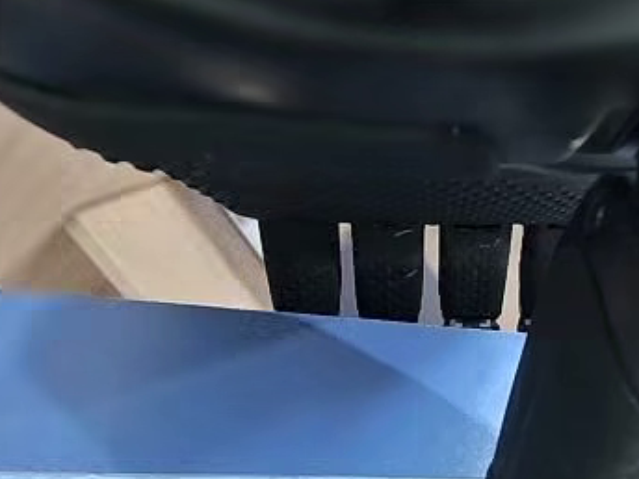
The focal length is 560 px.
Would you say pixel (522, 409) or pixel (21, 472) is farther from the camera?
Farther: pixel (21, 472)
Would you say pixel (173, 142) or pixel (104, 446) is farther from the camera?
Farther: pixel (104, 446)
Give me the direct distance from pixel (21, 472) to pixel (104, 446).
They're about 12 millimetres apart.
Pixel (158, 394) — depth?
Estimated at 99 millimetres.
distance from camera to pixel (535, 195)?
The camera is 88 millimetres from pixel (535, 195).
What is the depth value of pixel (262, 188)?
Estimated at 87 millimetres.
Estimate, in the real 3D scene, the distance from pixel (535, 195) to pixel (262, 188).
Roughly 42 millimetres.
